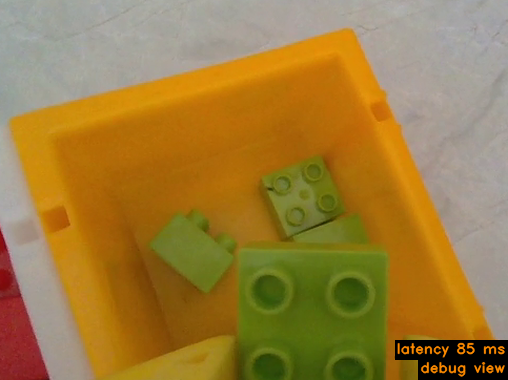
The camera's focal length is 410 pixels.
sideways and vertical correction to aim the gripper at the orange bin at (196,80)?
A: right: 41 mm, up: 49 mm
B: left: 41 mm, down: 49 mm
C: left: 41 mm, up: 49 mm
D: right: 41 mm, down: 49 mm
C
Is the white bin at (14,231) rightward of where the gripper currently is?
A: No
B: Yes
A
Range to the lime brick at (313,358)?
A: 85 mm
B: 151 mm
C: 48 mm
A
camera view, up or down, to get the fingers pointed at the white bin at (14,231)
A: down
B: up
B
